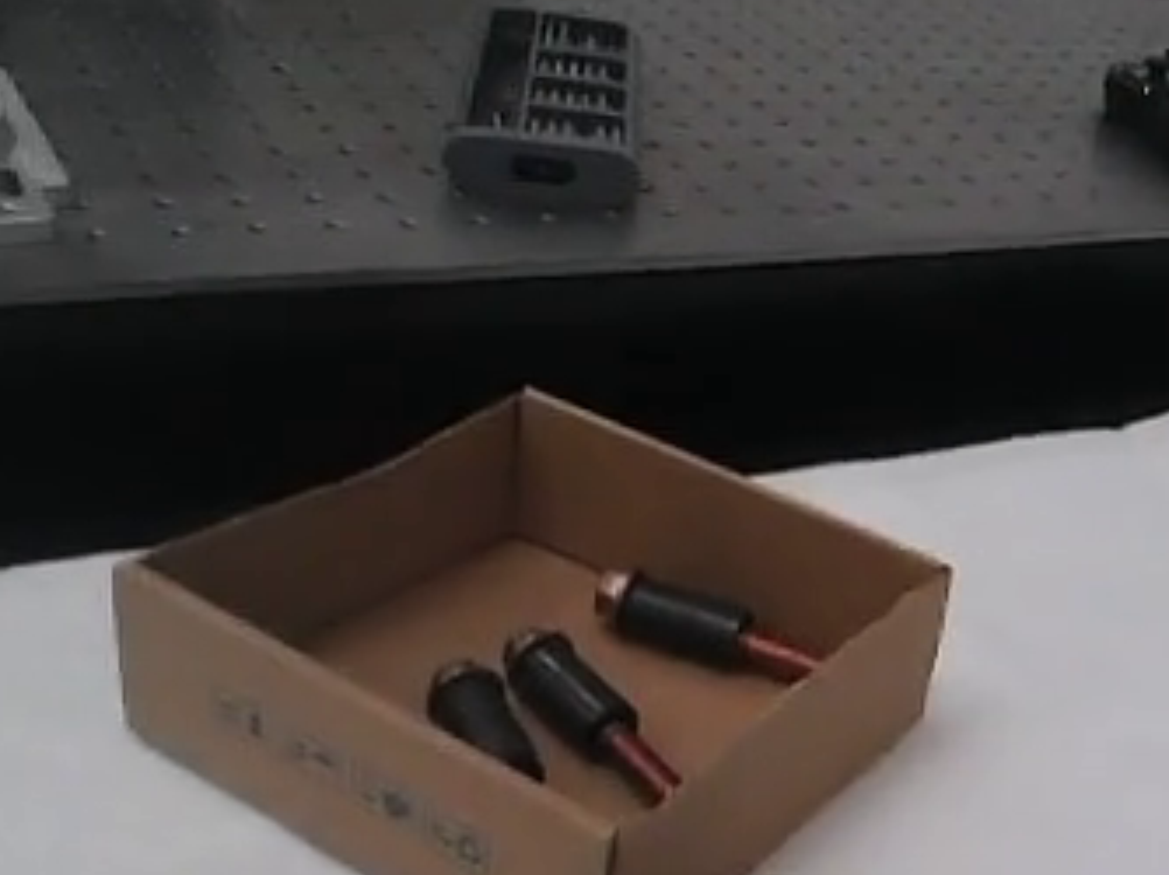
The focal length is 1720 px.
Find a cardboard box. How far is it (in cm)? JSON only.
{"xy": [355, 768], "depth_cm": 38.5}
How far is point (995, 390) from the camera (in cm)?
69.6
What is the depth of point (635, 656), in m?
0.488
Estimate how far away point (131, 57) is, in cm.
68.7
